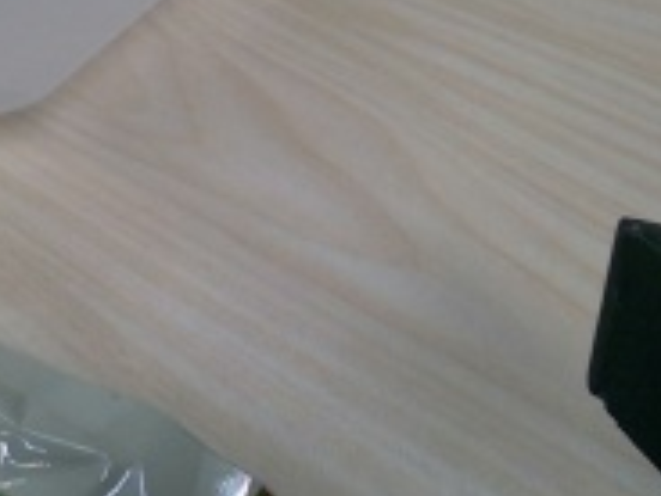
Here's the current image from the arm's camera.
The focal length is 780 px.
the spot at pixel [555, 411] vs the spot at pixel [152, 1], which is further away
spot at pixel [152, 1]
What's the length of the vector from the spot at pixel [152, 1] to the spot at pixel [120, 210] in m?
0.060
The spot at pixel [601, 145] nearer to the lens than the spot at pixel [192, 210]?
No
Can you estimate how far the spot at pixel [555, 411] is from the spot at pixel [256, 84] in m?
0.098
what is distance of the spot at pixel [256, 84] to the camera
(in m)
0.192
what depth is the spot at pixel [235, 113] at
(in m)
0.186
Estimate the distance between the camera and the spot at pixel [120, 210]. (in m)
0.168
